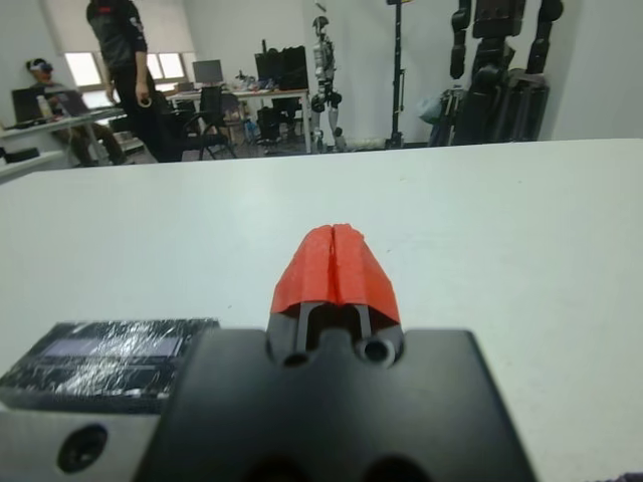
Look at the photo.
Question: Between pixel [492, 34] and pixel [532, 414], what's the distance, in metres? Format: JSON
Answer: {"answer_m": 1.78}

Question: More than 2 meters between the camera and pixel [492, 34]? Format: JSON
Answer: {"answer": false}

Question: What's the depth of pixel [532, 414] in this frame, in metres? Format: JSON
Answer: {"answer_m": 0.14}

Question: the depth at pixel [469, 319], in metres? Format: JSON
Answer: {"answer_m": 0.20}

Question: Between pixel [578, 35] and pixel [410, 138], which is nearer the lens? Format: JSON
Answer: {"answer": "pixel [578, 35]"}

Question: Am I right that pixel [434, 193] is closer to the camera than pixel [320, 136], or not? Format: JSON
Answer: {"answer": true}

